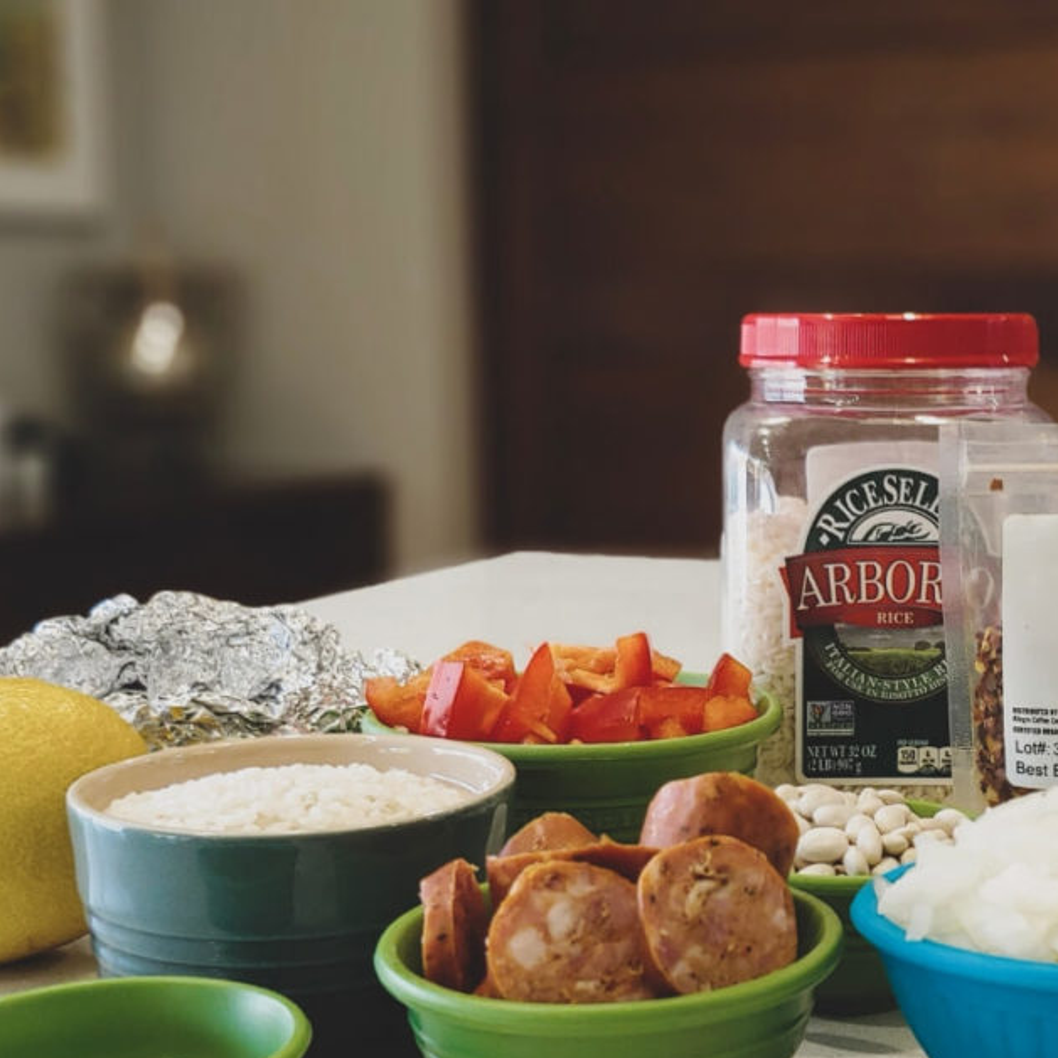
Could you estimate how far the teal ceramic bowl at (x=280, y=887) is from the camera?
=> ~77.1 cm.
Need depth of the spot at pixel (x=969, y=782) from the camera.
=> ~89.8 cm.
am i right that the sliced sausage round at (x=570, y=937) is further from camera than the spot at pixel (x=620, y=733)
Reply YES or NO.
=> NO.
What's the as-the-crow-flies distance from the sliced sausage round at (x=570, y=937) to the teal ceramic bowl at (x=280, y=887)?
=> ~10.4 cm.
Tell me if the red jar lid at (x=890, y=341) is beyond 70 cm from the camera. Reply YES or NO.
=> YES.
